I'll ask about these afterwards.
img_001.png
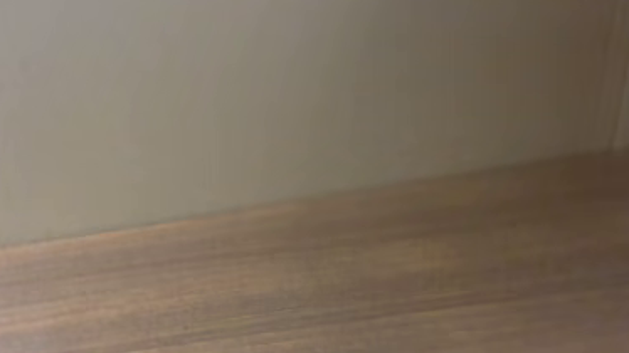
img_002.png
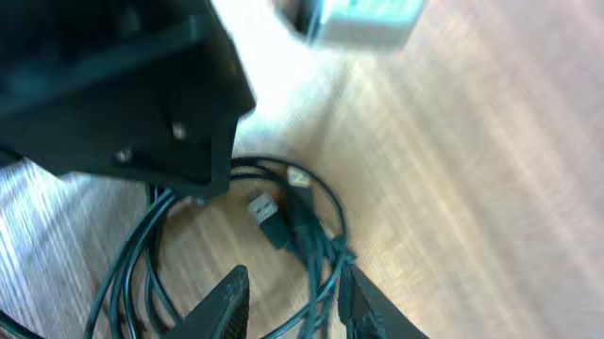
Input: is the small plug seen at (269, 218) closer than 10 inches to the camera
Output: yes
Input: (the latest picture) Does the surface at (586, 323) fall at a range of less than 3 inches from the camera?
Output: no
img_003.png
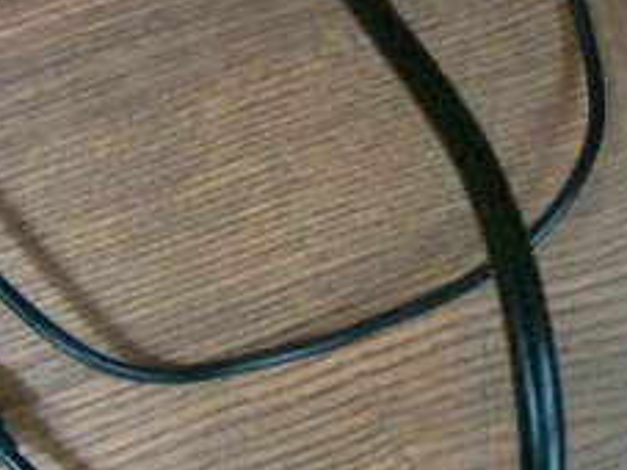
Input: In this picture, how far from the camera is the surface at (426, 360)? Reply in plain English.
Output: In this image, the depth of the surface at (426, 360) is roughly 7.4 inches.
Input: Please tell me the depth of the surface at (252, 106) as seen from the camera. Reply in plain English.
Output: Relative to the camera, the surface at (252, 106) sits at a depth of 7.5 inches.
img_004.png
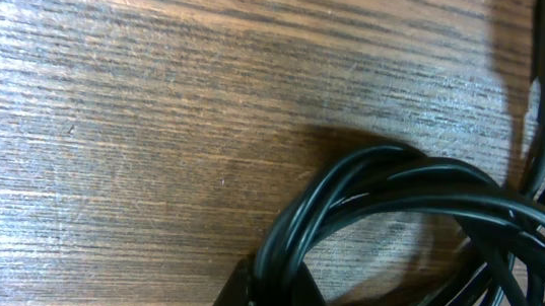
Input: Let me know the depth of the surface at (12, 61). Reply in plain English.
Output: The distance between the camera and the surface at (12, 61) comes out to 2.8 inches.
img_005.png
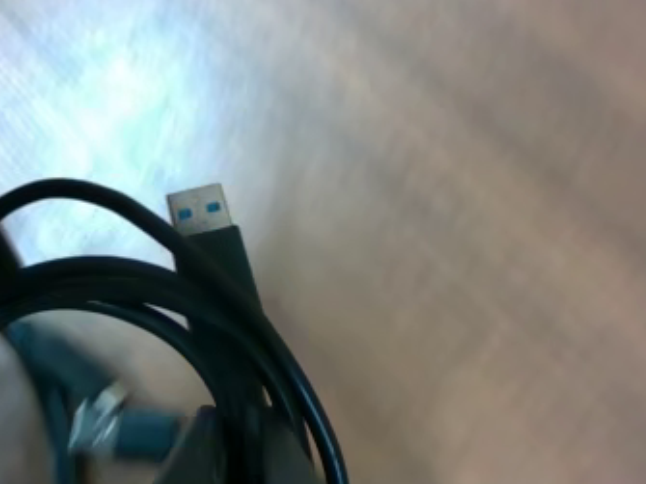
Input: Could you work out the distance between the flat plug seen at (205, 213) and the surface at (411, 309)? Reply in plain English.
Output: The vector from the flat plug seen at (205, 213) to the surface at (411, 309) has a length of 3.9 inches.
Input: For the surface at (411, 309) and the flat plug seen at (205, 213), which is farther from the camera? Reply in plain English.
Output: Of the surface at (411, 309) and the flat plug seen at (205, 213), the more remote from the camera is the surface at (411, 309).
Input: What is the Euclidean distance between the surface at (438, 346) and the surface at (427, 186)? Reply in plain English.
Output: As the crow flies, the surface at (438, 346) to the surface at (427, 186) is 2.2 inches.
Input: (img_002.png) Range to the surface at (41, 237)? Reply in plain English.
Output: The surface at (41, 237) is at a depth of 5.6 inches.
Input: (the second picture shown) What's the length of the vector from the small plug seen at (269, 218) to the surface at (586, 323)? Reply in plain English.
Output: distance from the small plug seen at (269, 218) to the surface at (586, 323) is roughly 8.0 inches
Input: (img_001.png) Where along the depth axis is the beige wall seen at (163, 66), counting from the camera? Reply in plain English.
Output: The estimated depth of the beige wall seen at (163, 66) from the camera is 21.9 inches.
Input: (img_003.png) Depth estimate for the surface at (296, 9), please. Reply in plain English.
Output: The z-distance from the camera to the surface at (296, 9) is 7.6 inches.
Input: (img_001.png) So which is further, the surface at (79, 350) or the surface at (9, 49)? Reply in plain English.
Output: Between the surface at (79, 350) and the surface at (9, 49), the greater distance from the camera belongs to the surface at (9, 49).
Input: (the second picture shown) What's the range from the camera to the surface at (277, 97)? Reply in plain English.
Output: The distance between the lens and the surface at (277, 97) is 7.2 inches.
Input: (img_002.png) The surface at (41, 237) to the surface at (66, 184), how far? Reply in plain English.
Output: The distance of the surface at (41, 237) from the surface at (66, 184) is about 1.1 inches.
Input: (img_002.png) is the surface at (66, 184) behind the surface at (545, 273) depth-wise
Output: no
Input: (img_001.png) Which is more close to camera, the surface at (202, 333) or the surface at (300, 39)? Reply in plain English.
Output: Of the surface at (300, 39) and the surface at (202, 333), the one nearer the lens is the surface at (202, 333).
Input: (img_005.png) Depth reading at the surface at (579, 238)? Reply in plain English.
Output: The distance between the camera and the surface at (579, 238) comes out to 8.6 inches.
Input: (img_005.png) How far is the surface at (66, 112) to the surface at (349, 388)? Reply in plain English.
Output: Taking depth into account, the surface at (66, 112) and the surface at (349, 388) are 5.5 inches apart.
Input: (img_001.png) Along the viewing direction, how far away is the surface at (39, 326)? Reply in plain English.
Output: The surface at (39, 326) is at a depth of 16.9 inches.
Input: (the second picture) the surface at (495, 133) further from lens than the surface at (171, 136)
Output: yes
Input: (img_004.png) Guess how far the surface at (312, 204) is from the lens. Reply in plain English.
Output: Relative to the camera, the surface at (312, 204) sits at a depth of 3.3 inches.
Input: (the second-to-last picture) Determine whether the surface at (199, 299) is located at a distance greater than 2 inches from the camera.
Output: yes
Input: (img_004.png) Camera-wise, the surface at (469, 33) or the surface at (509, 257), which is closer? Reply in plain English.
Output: Comparing how far the surface at (469, 33) and the surface at (509, 257) are from the camera, the nearer is the surface at (469, 33).
